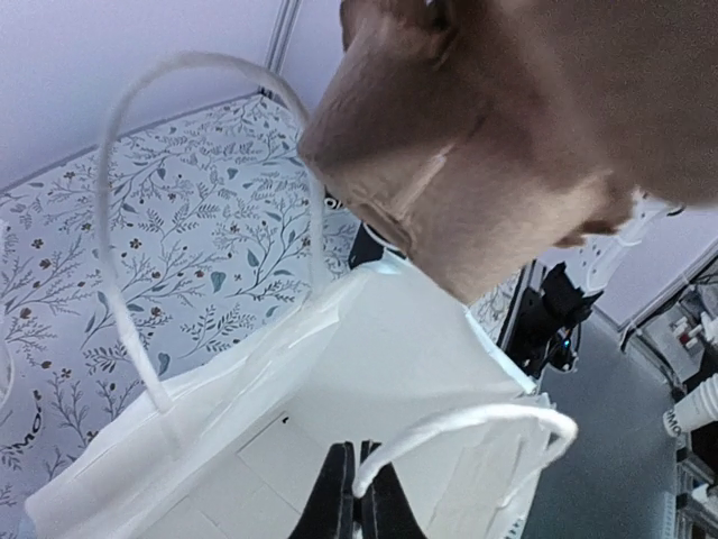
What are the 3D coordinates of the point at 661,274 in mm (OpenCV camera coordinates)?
(621, 22, 607)

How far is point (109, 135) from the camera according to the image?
559mm

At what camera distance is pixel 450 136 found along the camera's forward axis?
0.241 ft

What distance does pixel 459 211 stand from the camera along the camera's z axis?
0.08 meters

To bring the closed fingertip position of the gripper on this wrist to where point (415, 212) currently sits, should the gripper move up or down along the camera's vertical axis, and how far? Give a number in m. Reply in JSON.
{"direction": "up", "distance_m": 0.063}

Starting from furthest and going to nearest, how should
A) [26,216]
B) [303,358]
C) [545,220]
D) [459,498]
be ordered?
[26,216], [303,358], [459,498], [545,220]

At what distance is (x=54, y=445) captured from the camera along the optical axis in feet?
0.84

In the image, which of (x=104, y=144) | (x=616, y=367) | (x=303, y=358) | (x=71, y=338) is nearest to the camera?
(x=303, y=358)

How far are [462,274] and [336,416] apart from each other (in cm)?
27.5

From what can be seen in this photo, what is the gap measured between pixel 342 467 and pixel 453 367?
0.459ft

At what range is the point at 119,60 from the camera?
48.1cm

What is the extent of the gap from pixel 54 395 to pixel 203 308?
0.20m

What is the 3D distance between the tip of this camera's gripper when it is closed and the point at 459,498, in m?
0.09

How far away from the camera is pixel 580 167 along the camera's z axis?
6.1 centimetres

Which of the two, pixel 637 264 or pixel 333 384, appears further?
pixel 637 264

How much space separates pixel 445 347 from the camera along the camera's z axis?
0.661 ft

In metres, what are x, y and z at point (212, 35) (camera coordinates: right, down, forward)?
(-0.279, -0.445, 0.619)

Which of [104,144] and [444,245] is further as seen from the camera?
[104,144]

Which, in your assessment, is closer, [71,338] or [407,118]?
[407,118]

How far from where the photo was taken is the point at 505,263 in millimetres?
81

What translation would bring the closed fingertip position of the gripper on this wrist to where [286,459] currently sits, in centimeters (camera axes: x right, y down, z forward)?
(-6.9, 14.3, 25.0)

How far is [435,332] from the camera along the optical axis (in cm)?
20.0

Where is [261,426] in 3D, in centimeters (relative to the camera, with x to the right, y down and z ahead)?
(-9.5, 16.5, 35.7)

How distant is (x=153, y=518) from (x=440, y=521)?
259 mm

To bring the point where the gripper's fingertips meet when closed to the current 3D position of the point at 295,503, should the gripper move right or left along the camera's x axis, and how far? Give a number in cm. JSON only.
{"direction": "left", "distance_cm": 5.8}

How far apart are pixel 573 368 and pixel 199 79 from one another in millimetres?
896

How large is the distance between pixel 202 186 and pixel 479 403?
0.51 m
